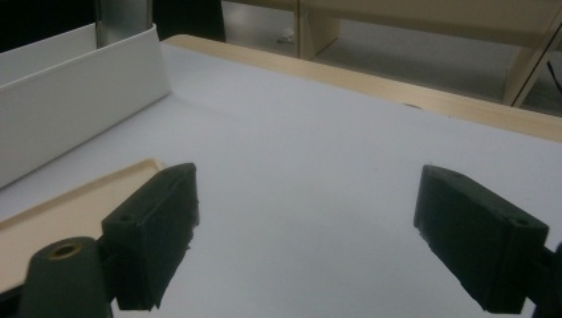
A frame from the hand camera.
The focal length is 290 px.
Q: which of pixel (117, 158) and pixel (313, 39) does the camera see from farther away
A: pixel (313, 39)
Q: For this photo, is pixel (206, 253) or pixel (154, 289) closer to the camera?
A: pixel (154, 289)
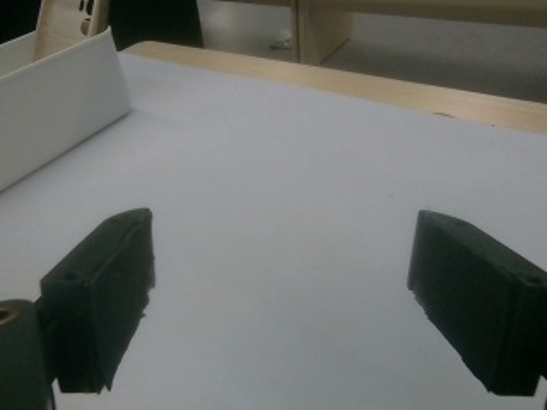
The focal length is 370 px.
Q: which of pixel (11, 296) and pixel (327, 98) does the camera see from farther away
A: pixel (327, 98)
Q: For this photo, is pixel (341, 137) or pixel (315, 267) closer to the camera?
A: pixel (315, 267)
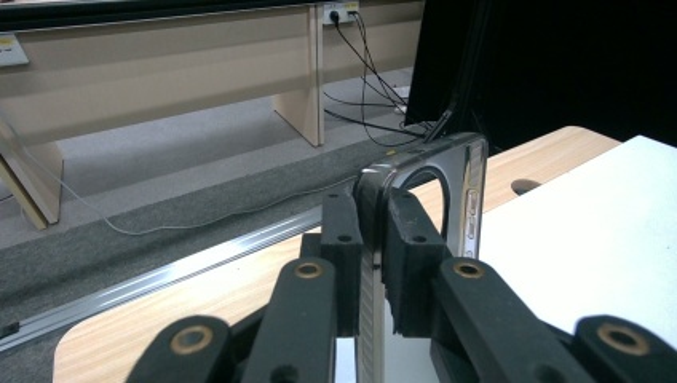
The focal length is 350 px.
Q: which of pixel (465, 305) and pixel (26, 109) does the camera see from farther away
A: pixel (26, 109)
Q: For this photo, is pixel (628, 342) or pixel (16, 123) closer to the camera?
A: pixel (628, 342)
